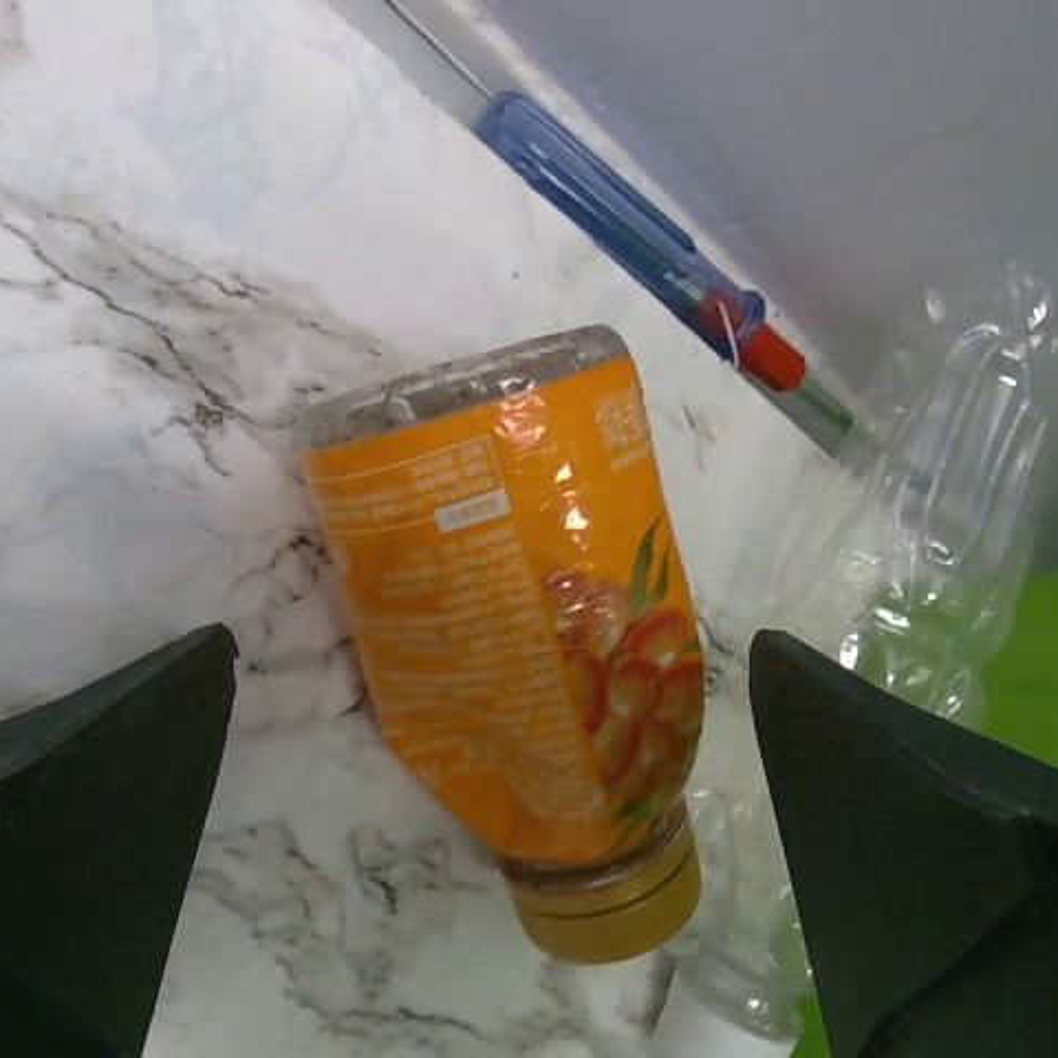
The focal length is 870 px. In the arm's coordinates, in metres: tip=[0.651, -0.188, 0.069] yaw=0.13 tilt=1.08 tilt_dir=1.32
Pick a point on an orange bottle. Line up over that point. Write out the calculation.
Orange bottle: pixel (490, 501)
Going straight down, the gripper lands at: (490, 649)
Gap right in the image ≈ -0.010 m
Gap up in the image ≈ 0.023 m
Image right, in the arm's axes = (cos(yaw), sin(yaw)) = (cos(0.13), sin(0.13)) = (0.992, 0.130)
Image up, in the arm's axes = (-sin(yaw), cos(yaw)) = (-0.130, 0.992)
Move = gap right × image right + gap up × image up = -0.010 × (0.992, 0.130) + 0.023 × (-0.130, 0.992) = (-0.013, 0.022) m
Target = tip + move = (0.651, -0.188) + (-0.013, 0.022) = (0.638, -0.166) m
Distance to move = √((-0.013)² + 0.022²) = 0.026 m
Lined up already (within 0.02 m)? 0.026 ≥ 0.02, so no
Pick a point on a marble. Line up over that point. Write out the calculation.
Marble: pixel (122, 230)
Going straight down, the gripper lands at: (490, 649)
Gap right in the image ≈ -0.055 m
Gap up in the image ≈ 0.077 m
Image right, in the arm's axes = (cos(yaw), sin(yaw)) = (cos(0.13), sin(0.13)) = (0.992, 0.130)
Image up, in the arm's axes = (-sin(yaw), cos(yaw)) = (-0.130, 0.992)
Move = gap right × image right + gap up × image up = -0.055 × (0.992, 0.130) + 0.077 × (-0.130, 0.992) = (-0.065, 0.069) m
Target = tip + move = (0.651, -0.188) + (-0.065, 0.069) = (0.586, -0.119) m
Distance to move = √((-0.065)² + 0.069²) = 0.095 m
Lined up already (within 0.02 m)? 0.095 ≥ 0.02, so no
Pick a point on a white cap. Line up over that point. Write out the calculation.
White cap: pixel (682, 1023)
Going straight down, the gripper lands at: (490, 649)
Gap right in the image ≈ 0.072 m
Gap up in the image ≈ -0.091 m
Image right, in the arm's axes = (cos(yaw), sin(yaw)) = (cos(0.13), sin(0.13)) = (0.992, 0.130)
Image up, in the arm's axes = (-sin(yaw), cos(yaw)) = (-0.130, 0.992)
Move = gap right × image right + gap up × image up = 0.072 × (0.992, 0.130) + (-0.091) × (-0.130, 0.992) = (0.083, -0.081) m
Target = tip + move = (0.651, -0.188) + (0.083, -0.081) = (0.734, -0.269) m
Distance to move = √(0.083² + (-0.081)²) = 0.116 m
Lined up already (within 0.02 m)? 0.116 ≥ 0.02, so no
